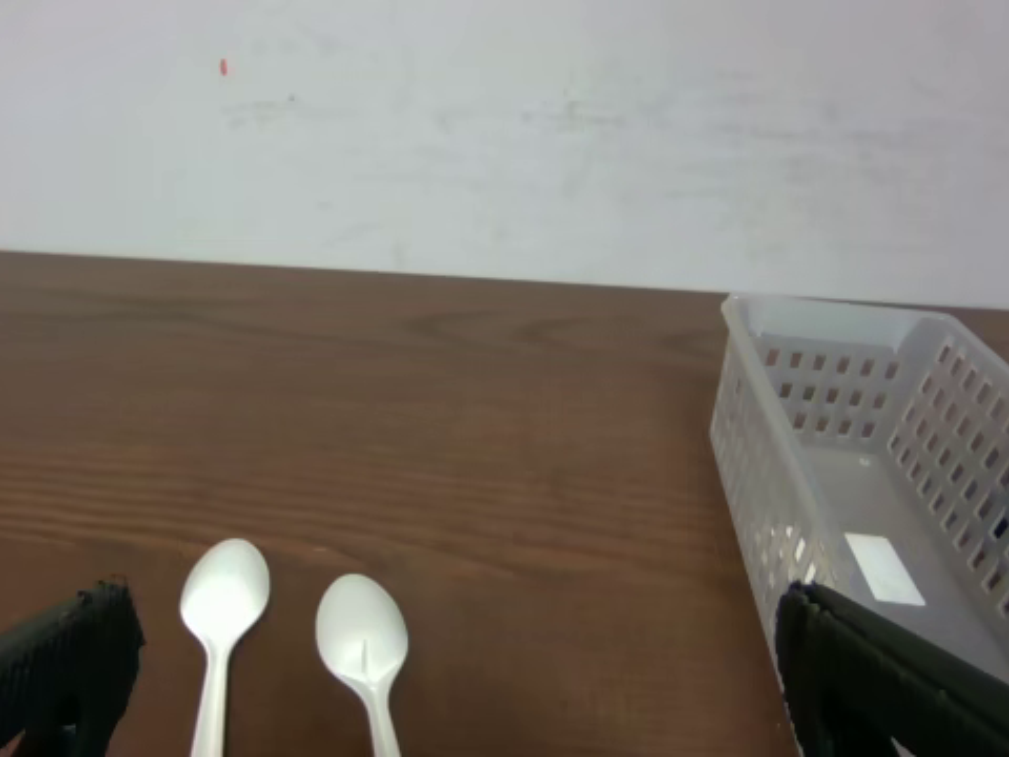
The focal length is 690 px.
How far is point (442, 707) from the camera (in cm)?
26.2
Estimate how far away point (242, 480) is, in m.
0.369
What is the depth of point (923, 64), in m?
0.499
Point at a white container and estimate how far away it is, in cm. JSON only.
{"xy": [892, 440], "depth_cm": 37.9}
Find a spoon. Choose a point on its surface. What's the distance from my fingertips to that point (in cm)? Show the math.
Where the fingertips would meet: pixel (445, 621), depth ≈ 9.5 cm
Spoon: pixel (358, 621), depth ≈ 29.1 cm
Forward = object depth - fingertip depth = 29.1 - 9.5 = 19.6 cm
Right of the fingertips ≈ -3.9 cm
Down from the fingertips ≈ 6.9 cm
Straight-line distance = √(forward² + right² + down²) = √(19.6² + (-3.9)² + 6.9²) = 21.1 cm
